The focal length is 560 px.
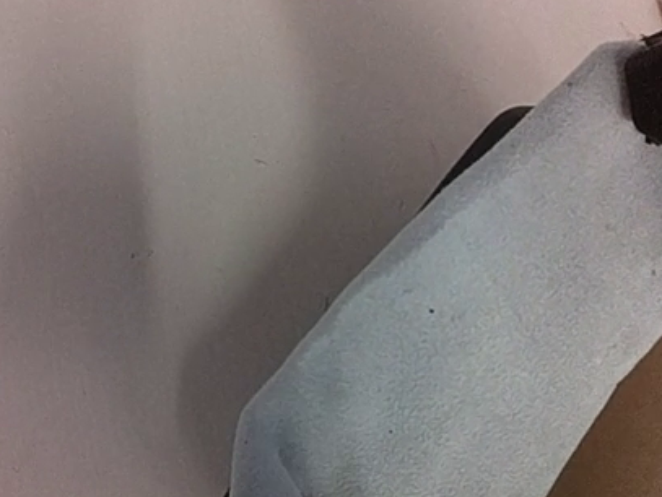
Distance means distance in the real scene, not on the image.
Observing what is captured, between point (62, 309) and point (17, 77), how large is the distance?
0.084 metres

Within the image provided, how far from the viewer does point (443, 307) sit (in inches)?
3.92

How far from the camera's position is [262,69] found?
18.0 cm

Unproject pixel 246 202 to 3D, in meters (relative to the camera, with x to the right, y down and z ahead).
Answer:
(-0.025, -0.014, 0.164)

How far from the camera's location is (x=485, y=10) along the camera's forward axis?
0.209 metres

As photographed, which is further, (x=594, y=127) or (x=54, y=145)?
(x=54, y=145)

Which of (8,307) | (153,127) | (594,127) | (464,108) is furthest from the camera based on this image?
(464,108)

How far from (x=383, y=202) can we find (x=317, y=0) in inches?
3.27

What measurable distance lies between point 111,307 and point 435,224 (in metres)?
0.096

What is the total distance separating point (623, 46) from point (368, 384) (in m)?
0.078

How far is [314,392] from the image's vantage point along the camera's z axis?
3.65 inches

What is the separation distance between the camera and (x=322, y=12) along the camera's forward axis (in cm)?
19.2

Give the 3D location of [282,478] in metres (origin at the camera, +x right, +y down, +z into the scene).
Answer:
(-0.008, 0.038, 0.087)

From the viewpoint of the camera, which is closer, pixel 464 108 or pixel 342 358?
pixel 342 358

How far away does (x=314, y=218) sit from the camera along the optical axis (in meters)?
0.167

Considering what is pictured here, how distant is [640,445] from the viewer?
11.9 centimetres

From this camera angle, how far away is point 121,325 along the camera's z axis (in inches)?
5.77

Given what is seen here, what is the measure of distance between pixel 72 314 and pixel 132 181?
4.4cm

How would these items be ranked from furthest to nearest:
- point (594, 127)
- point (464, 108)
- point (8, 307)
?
point (464, 108), point (8, 307), point (594, 127)

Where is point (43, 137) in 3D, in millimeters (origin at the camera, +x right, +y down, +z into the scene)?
(-91, -36, 158)

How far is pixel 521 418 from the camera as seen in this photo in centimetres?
10.3

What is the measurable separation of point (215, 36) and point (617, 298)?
150 mm

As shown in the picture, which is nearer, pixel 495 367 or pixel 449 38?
pixel 495 367
